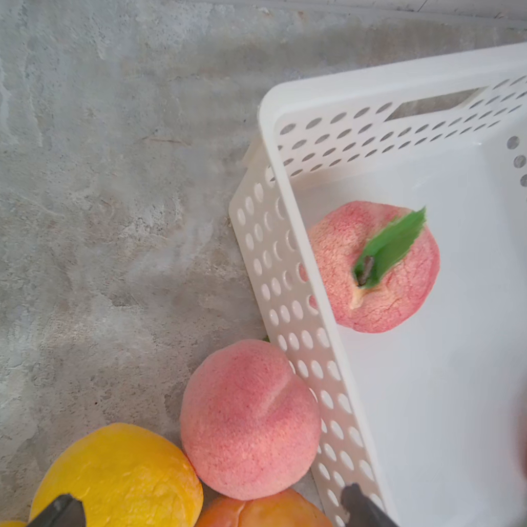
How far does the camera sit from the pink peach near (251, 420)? The depth is 5.6 in.
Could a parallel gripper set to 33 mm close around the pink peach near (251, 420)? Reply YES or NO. NO
